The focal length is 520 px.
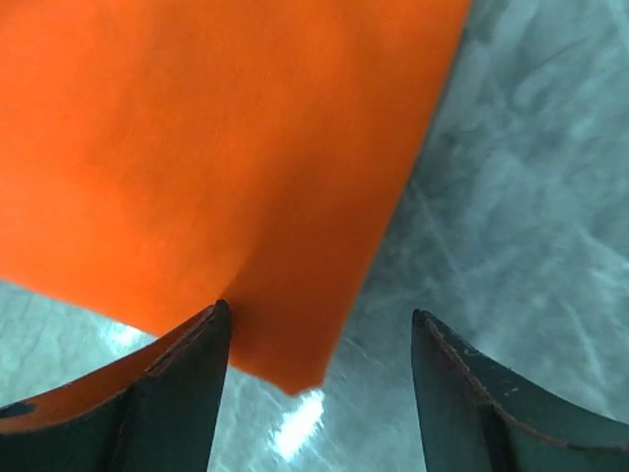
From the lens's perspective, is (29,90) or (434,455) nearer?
(434,455)

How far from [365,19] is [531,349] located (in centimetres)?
11.8

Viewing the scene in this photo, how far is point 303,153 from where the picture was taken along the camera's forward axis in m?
0.161

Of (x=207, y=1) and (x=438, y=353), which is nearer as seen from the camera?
(x=438, y=353)

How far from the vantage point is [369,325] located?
0.172 meters

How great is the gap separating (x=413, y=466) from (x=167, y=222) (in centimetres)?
12.0

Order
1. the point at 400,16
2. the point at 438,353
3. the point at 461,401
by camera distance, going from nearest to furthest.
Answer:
the point at 461,401 < the point at 438,353 < the point at 400,16

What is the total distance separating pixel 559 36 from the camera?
0.153 meters

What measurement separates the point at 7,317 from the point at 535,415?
17.5 cm

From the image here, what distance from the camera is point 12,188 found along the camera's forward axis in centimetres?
16.6

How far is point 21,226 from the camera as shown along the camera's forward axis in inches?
6.68

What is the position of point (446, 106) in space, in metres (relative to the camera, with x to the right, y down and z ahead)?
(0.040, -0.039, 0.159)

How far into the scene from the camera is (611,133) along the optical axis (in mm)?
156

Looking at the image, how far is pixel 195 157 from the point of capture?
0.163 meters

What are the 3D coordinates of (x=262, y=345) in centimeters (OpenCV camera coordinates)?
(-1.8, 3.7, 17.5)

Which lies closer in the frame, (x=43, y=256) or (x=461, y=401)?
(x=461, y=401)

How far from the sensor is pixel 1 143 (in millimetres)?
164

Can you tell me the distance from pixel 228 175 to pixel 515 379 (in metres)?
0.106

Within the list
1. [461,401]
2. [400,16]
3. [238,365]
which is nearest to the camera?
[461,401]

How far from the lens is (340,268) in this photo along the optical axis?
169mm

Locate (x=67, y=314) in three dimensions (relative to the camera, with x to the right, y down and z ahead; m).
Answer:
(-0.084, 0.027, 0.179)

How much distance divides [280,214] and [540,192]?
0.082m

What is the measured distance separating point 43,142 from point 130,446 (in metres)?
0.115
